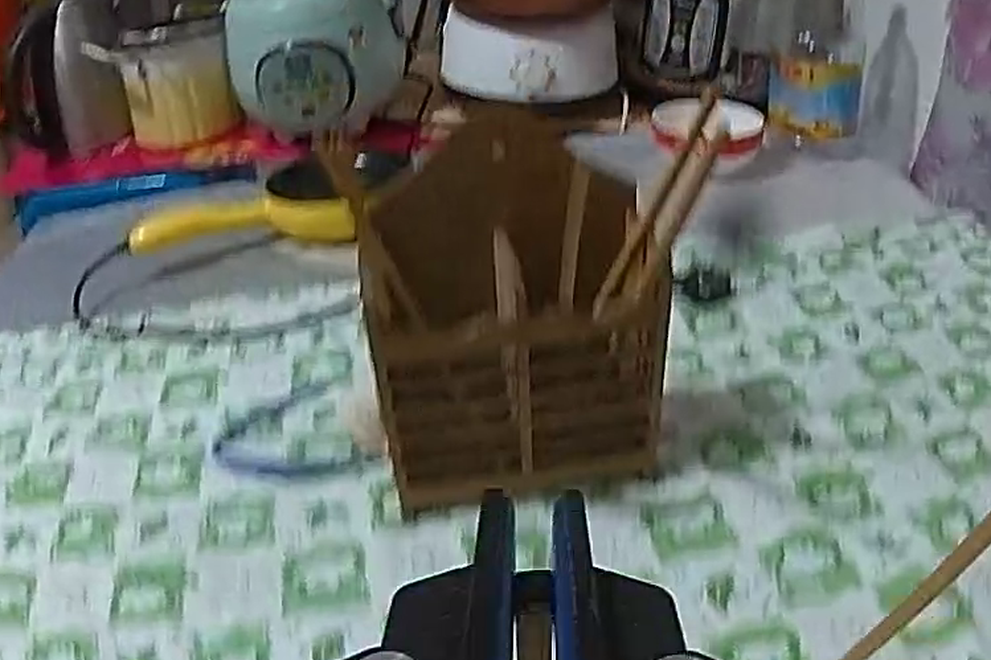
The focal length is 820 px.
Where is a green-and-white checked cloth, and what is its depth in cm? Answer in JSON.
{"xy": [861, 364], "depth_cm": 52.5}
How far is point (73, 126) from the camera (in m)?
0.951
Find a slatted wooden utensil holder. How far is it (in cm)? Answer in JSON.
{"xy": [524, 404], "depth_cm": 40.2}
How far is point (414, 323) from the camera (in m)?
0.388
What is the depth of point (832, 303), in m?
0.598
